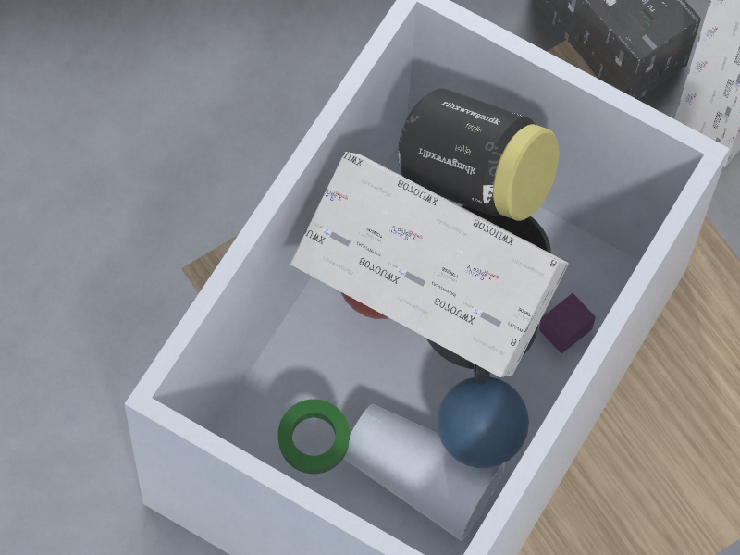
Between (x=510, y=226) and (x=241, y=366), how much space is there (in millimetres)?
233

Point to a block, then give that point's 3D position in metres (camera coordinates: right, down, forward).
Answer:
(567, 323), at (0.151, 0.035, 1.941)

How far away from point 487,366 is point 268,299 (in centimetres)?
20.8

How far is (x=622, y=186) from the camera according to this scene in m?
1.899

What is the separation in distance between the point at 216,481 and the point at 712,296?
0.461m

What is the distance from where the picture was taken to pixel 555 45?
206.6 cm

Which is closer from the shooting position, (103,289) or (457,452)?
(457,452)

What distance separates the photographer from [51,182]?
6.587 feet

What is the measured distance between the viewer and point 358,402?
1.939 metres

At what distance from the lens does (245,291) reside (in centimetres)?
180.0

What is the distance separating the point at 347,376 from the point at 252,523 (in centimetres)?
20.1

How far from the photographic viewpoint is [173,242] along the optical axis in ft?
6.531

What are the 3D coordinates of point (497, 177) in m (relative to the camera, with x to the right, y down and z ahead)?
(0.089, -0.070, 1.774)

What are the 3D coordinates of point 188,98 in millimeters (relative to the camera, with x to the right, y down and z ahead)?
(-146, -143, 2039)

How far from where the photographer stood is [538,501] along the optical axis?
1.833m

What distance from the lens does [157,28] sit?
206.3 cm

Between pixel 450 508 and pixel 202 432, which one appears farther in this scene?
pixel 450 508

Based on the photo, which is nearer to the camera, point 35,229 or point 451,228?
point 451,228
